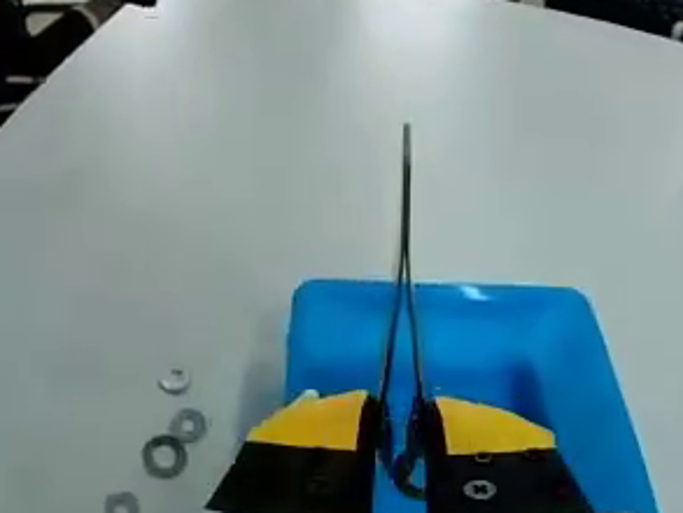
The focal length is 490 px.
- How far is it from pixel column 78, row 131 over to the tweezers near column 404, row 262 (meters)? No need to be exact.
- About 0.26 m apart.
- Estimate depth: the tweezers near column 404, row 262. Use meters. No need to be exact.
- Around 0.27 m.
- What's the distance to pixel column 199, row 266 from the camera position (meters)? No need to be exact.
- Its depth is about 0.26 m.
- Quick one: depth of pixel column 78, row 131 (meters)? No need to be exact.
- 0.33 m from the camera.
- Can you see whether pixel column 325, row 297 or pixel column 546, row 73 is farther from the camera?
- pixel column 546, row 73
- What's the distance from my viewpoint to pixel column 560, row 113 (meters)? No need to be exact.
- Maybe 0.41 m.
